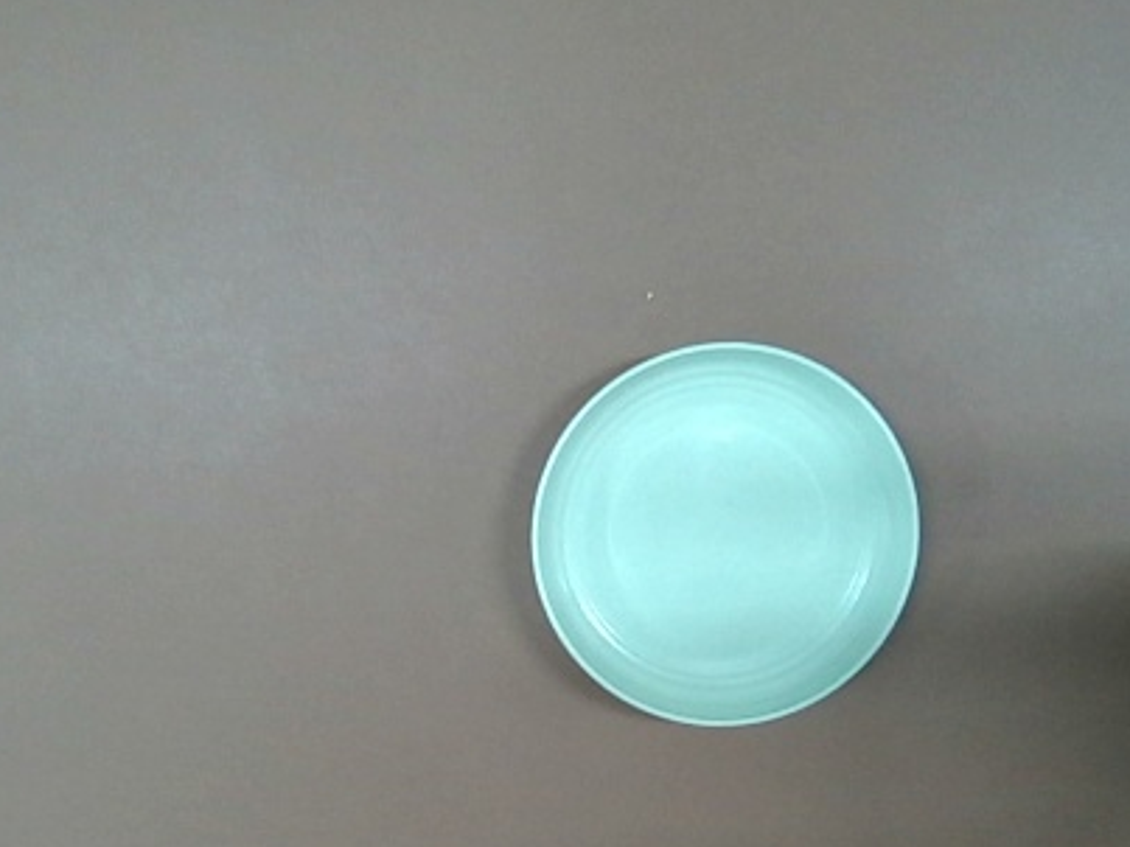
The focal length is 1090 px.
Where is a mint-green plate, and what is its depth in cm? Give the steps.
Location: (727, 497)
Endpoints: (534, 534), (918, 534)
Apparent size = 918 - 534 = 384 px
Real size ≈ 18.4 cm
Distance = focal length · real size / apparent size = 1090 · 18.4 / 384 = 52.2 cm
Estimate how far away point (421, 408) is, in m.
0.538
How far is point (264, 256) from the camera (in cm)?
52.7
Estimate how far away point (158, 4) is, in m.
0.512
